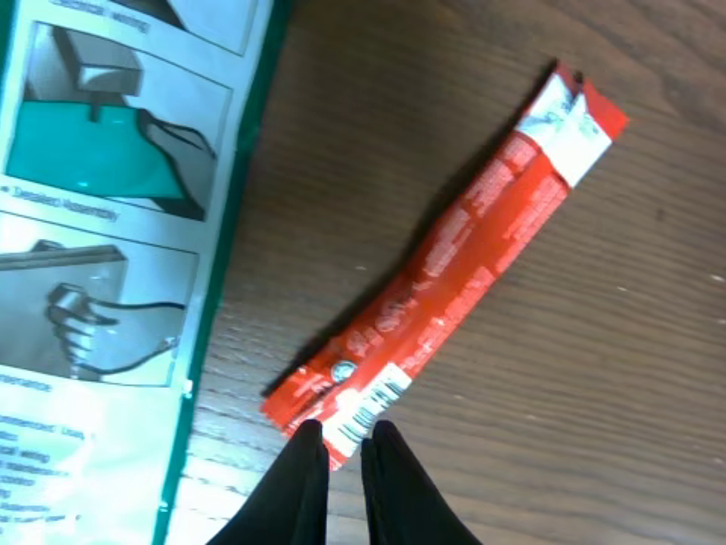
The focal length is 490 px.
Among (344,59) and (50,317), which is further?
(344,59)

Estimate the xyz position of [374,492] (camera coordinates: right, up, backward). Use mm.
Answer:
(2, -32, -71)

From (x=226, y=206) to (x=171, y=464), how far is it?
3.00 inches

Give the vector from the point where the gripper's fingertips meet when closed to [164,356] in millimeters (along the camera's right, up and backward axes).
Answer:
(-50, 11, -37)

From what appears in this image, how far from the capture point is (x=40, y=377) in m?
0.12

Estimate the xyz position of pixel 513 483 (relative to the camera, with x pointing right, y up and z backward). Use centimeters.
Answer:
(5.6, -7.8, -18.4)

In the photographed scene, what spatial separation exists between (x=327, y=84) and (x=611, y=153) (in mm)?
106

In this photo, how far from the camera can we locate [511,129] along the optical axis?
16.9 cm

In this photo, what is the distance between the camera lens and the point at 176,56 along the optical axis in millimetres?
125

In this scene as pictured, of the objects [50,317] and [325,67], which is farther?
[325,67]

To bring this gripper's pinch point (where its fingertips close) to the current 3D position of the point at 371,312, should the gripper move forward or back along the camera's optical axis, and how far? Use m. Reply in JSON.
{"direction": "forward", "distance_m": 0.059}

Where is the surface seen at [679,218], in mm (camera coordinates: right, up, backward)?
(120, 20, -191)

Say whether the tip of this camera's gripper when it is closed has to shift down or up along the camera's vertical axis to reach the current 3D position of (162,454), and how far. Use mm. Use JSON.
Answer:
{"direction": "down", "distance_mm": 18}

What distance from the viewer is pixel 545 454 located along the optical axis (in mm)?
186

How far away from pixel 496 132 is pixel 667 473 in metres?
0.15

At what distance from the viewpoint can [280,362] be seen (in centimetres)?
15.6

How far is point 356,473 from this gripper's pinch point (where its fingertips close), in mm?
80

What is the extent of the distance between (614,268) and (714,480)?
0.10 metres

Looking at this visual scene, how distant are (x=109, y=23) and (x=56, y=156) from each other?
3.6cm

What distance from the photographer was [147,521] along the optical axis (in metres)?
0.14

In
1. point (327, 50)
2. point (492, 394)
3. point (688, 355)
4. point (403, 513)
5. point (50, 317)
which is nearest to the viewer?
point (403, 513)

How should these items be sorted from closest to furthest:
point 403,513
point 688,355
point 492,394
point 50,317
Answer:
point 403,513, point 50,317, point 492,394, point 688,355

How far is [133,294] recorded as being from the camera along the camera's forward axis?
12.7 cm

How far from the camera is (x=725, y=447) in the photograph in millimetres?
208

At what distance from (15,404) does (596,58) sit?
21.0cm

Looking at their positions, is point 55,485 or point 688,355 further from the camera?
point 688,355

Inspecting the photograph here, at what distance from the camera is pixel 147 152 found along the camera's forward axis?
0.409 ft
